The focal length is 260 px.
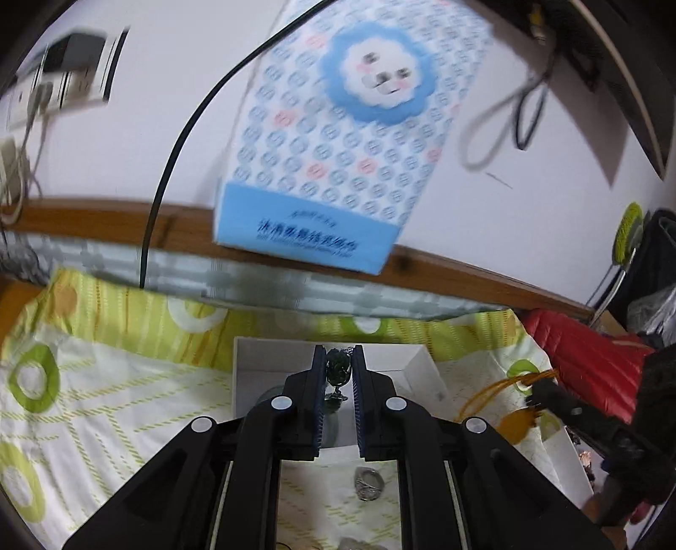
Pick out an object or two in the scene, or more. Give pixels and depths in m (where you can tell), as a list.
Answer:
- open white box (271, 372): 0.221 m
- silver ring (369, 483)
- soft patterned bedspread (106, 406)
- orange pendant (518, 425)

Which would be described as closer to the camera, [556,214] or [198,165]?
[198,165]

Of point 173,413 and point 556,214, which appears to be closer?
point 173,413

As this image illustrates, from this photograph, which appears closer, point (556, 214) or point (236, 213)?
point (236, 213)

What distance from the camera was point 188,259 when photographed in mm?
261

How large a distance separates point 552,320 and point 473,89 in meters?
0.399

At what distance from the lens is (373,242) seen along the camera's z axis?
0.680 feet

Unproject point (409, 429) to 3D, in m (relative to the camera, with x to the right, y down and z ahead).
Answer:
(0.019, 0.039, 0.063)

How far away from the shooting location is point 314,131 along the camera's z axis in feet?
0.477

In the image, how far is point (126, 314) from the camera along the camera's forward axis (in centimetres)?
18.9

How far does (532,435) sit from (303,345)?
32.1 centimetres

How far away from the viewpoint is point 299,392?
0.084m

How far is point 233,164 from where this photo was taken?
14.8 centimetres

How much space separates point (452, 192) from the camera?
11.02 inches

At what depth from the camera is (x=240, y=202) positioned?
0.166 m

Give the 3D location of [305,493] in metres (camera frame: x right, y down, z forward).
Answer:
(-0.025, 0.150, 0.146)

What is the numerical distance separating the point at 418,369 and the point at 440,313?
0.142m

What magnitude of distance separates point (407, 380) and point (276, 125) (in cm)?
26.6
